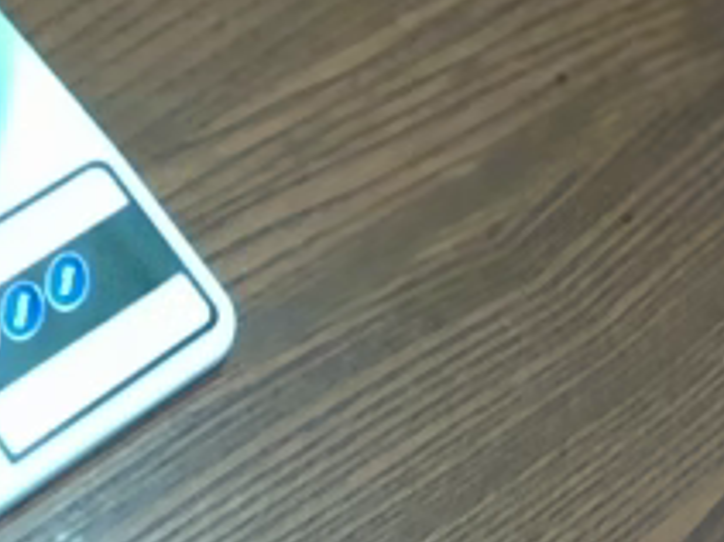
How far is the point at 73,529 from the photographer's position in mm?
272

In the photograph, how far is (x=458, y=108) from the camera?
36.2 cm

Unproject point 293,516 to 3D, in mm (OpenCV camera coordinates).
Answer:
(-18, 63, 291)

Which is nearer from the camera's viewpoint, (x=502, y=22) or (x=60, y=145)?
(x=60, y=145)

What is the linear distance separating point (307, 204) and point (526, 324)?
0.070m

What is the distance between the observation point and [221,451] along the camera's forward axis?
11.51 inches

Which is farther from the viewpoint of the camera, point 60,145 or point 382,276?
point 382,276

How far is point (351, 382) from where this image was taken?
0.311 metres

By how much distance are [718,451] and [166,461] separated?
15.2 centimetres

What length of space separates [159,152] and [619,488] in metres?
0.156

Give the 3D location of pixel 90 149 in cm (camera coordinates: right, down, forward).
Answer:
(-7.3, -3.3, 29.6)

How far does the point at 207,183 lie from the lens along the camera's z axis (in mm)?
327

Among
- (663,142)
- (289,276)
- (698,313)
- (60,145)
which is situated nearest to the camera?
(60,145)

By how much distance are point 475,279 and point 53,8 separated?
0.152m

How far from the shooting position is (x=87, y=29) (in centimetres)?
34.0

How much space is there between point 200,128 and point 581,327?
0.404 feet

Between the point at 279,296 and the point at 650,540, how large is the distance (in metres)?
0.115

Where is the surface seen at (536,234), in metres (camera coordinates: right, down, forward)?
(0.048, -0.010, 0.349)

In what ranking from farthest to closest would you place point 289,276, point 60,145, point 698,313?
point 698,313 → point 289,276 → point 60,145

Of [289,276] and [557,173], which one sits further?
[557,173]

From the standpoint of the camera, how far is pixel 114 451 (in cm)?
28.4

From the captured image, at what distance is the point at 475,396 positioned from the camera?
0.320 meters

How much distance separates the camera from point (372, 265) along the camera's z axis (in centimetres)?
32.9
